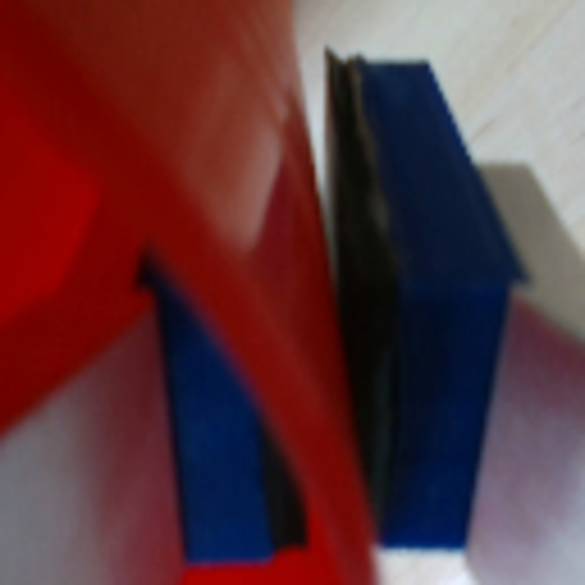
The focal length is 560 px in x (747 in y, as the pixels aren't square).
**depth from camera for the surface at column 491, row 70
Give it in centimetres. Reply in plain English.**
Roughly 12.7 cm.

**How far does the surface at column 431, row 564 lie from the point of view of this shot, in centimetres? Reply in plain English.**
Its depth is about 17.7 cm.

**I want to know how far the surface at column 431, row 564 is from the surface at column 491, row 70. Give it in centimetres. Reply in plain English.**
They're about 11.2 cm apart.

